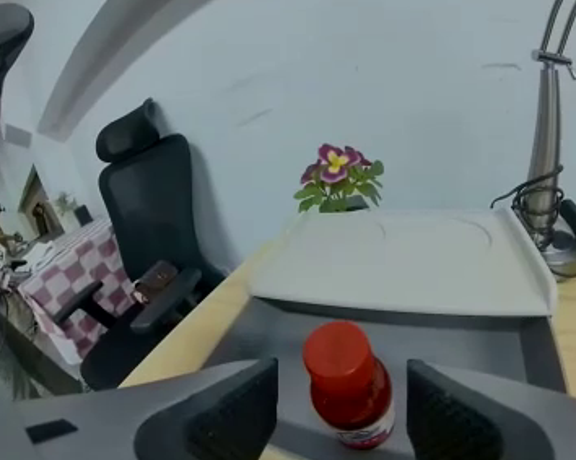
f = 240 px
What's the distance to the white box at (405, 259) from the camera position?
Answer:
19.7 centimeters
Distance of the flower pot at (336, 174) relative to the desk lamp at (549, 137)?
Answer:
26.0 centimeters
How far away does the flower pot at (336, 174) sit from the point where this was shot?
Answer:
30.5 centimeters
How far is the desk lamp at (549, 137) from where the picture was taken?
Answer:
17.0 centimeters
Of the spot at pixel (375, 321) and the spot at pixel (194, 69), which lies nearer to the camera?
Answer:
the spot at pixel (375, 321)
How far from the spot at pixel (536, 138) is the white box at (405, 259)?
Answer:
22.3 centimeters
Compare the depth of the spot at pixel (256, 296) and the spot at pixel (394, 282); which is closer to the camera?
Answer:
the spot at pixel (394, 282)
